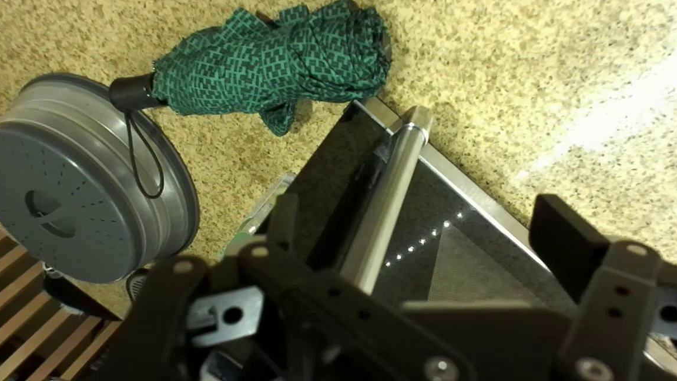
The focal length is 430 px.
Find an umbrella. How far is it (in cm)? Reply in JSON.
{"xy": [276, 66], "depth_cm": 31.3}
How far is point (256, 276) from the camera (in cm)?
10.6
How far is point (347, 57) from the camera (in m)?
0.29
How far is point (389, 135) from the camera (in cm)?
30.8
